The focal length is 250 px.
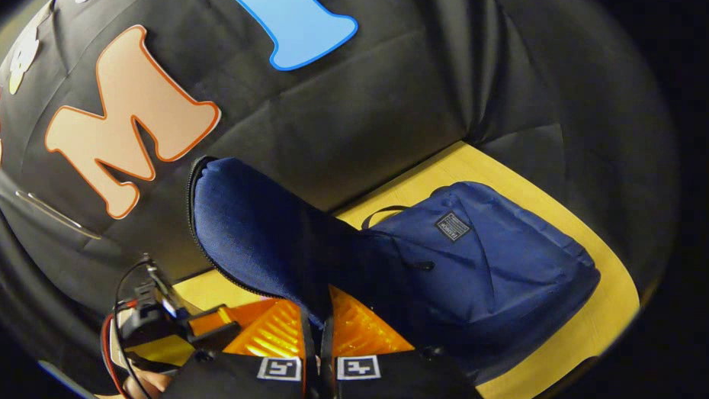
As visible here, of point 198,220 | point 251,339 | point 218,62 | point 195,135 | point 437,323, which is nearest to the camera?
point 251,339

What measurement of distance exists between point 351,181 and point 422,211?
0.598ft

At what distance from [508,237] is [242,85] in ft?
1.49

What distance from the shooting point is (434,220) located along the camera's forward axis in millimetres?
334

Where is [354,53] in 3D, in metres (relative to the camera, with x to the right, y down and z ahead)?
(0.009, -0.263, 0.323)

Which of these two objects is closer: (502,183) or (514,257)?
(514,257)

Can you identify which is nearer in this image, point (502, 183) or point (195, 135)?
point (195, 135)

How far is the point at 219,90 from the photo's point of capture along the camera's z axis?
29.9 centimetres

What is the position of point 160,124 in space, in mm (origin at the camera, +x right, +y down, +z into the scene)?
(-318, -139, 290)

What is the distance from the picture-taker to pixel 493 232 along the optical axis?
0.28 metres

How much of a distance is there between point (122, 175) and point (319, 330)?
1.587 ft

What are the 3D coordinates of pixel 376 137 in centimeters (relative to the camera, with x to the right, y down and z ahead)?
(4.4, -12.8, 43.5)

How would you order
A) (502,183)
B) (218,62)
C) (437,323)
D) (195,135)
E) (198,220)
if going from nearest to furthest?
(198,220), (437,323), (218,62), (195,135), (502,183)

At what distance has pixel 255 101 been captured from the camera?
32.9cm

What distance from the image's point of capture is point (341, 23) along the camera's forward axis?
0.940 ft

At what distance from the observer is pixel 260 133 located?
363 millimetres

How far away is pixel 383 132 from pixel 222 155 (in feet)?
0.95

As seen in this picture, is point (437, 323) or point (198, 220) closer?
point (198, 220)

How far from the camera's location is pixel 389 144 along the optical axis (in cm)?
45.5

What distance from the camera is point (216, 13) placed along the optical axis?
0.729 feet

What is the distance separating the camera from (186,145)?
12.96 inches

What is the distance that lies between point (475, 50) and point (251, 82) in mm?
436

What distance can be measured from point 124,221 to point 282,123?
1.460 feet
